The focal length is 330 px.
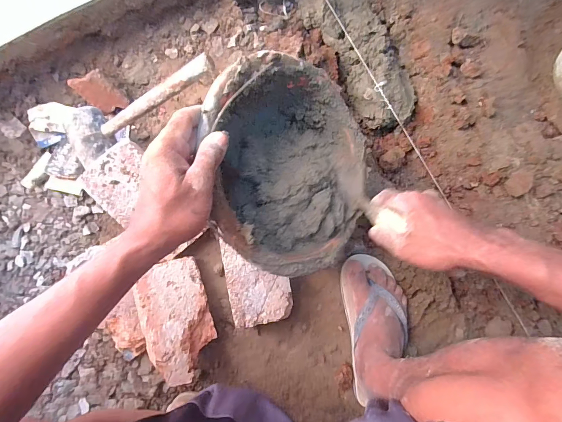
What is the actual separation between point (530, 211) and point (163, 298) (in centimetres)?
70.2

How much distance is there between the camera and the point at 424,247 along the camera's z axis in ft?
1.121

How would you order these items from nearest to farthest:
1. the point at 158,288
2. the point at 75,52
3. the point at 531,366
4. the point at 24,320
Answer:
1. the point at 531,366
2. the point at 24,320
3. the point at 158,288
4. the point at 75,52

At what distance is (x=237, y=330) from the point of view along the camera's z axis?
599 millimetres

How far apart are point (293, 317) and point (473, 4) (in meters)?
0.692

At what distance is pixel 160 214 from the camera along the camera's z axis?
0.896ft

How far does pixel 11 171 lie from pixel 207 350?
1.594ft

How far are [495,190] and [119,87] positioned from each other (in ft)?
2.431

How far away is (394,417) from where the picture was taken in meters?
0.312

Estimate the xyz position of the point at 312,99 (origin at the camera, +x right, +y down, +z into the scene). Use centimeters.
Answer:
(4.3, -14.9, 44.5)

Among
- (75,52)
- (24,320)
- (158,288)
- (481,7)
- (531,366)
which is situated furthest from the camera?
(481,7)

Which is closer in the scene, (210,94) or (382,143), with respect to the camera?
(210,94)

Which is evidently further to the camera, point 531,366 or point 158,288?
point 158,288

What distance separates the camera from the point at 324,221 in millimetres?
424

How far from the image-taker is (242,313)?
54.3cm

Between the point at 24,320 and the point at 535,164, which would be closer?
the point at 24,320

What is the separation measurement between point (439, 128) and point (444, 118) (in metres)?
0.021

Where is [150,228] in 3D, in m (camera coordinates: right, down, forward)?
(-0.107, 0.014, 0.273)

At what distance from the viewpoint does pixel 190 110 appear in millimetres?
308

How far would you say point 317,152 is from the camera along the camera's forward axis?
452mm

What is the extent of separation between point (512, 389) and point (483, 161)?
0.540 metres

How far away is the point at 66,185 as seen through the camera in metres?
0.603

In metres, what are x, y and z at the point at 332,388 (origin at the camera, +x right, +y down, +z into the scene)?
(0.092, 0.320, 0.598)
